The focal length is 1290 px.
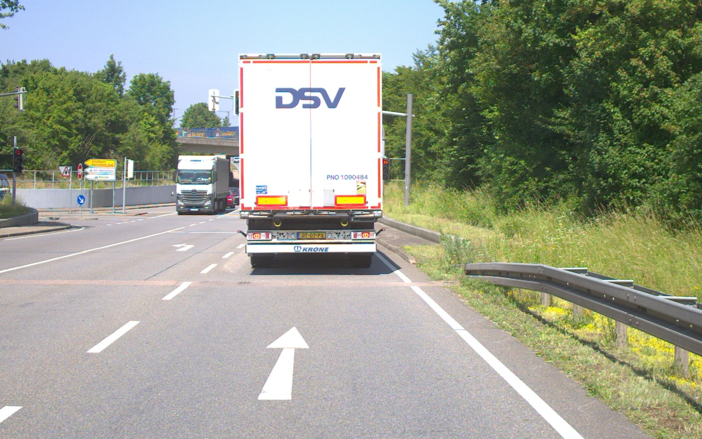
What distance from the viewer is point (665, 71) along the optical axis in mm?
26826

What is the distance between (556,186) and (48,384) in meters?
28.5

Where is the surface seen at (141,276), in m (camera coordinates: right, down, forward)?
(-3.64, 0.99, 22.43)

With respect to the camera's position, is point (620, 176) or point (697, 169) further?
point (620, 176)

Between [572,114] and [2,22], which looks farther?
[2,22]

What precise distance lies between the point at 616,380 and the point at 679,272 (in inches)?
347

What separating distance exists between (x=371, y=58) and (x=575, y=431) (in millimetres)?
15129

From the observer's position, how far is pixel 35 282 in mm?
20791

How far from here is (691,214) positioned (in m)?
24.0

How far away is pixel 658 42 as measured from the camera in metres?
27.4

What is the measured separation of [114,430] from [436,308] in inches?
350

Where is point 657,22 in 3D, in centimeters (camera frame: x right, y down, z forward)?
(692, -442, 2922)

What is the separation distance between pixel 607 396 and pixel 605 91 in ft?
70.0

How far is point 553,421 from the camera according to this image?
864 cm

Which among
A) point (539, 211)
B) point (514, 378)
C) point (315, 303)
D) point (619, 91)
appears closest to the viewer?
point (514, 378)

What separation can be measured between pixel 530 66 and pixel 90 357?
29394mm

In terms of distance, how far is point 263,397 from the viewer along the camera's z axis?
958 centimetres

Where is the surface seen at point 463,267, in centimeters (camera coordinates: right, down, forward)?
(206, 87, 2373)

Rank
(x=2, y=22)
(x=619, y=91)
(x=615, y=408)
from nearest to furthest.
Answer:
(x=615, y=408) < (x=619, y=91) < (x=2, y=22)

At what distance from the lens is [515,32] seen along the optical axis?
126 feet

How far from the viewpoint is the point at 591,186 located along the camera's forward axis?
35.4 meters

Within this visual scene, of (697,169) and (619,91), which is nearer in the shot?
(697,169)

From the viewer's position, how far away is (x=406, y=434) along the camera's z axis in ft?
26.8
